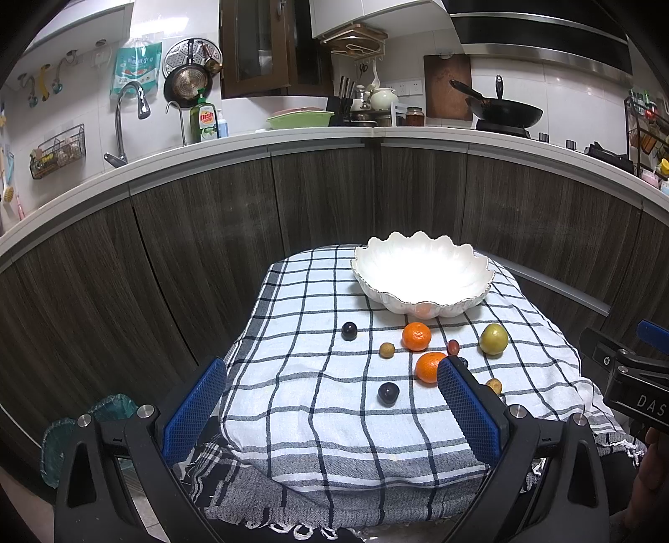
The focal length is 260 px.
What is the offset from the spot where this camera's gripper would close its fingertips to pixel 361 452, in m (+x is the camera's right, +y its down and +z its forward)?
(0.033, 0.146, 0.101)

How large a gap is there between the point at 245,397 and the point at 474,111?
1.127 m

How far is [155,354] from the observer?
0.595m

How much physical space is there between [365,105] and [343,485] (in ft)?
5.145

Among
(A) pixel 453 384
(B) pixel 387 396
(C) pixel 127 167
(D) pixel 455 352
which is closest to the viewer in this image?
(A) pixel 453 384

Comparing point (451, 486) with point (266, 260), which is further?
point (266, 260)

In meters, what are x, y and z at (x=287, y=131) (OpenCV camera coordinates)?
(-0.120, -0.426, 0.621)

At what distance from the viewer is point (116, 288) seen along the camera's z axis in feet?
1.539

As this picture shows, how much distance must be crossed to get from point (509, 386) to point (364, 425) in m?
0.208

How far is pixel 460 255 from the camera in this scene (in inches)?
20.42

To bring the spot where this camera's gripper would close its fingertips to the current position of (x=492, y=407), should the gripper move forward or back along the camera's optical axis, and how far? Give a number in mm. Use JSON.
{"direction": "back", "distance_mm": 65}

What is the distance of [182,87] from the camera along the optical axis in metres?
0.693

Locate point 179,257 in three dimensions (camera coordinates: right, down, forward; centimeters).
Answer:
(-38.7, -6.8, 57.4)

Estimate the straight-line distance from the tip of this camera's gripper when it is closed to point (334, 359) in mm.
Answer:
243

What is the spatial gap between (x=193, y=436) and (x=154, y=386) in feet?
2.566

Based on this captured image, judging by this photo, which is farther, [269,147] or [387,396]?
[269,147]

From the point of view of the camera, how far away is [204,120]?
0.790 m

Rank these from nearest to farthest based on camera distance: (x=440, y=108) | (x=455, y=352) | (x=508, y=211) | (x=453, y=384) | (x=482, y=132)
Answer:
(x=453, y=384) → (x=455, y=352) → (x=482, y=132) → (x=508, y=211) → (x=440, y=108)

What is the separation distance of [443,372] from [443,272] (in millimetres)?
479

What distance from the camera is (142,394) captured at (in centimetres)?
58.6

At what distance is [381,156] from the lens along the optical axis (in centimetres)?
86.6

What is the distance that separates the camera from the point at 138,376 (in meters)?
0.566

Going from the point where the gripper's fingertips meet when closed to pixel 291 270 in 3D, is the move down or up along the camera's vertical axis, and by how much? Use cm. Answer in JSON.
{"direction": "up", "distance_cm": 6.7}

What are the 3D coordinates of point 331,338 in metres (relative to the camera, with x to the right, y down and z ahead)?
(0.001, 0.087, 0.399)

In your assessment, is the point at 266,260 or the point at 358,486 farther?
the point at 266,260

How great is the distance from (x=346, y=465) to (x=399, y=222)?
0.880 m

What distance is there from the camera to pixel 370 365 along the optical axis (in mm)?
345
